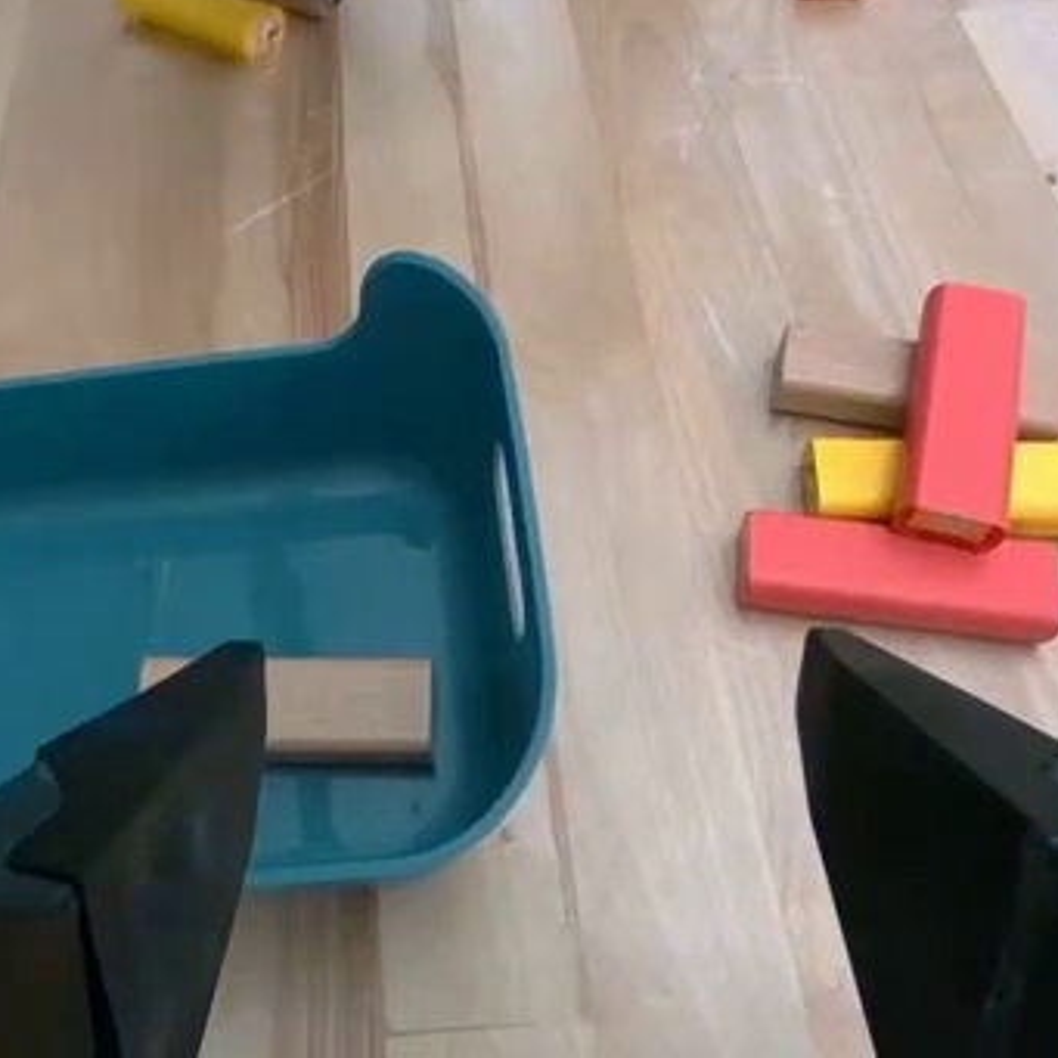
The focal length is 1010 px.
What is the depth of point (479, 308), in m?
0.23
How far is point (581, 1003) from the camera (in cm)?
22.5
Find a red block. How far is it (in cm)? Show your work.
Pixel: (826, 566)
Endpoints: (897, 624), (907, 538)
Size in the image = √((907 - 897)² + (624 - 538)²) = 87 px
Physical size ≈ 2.2 cm
Distance = focal length · physical size / size in the image = 1010 · 2.2 / 87 = 25.5 cm
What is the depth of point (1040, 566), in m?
0.25
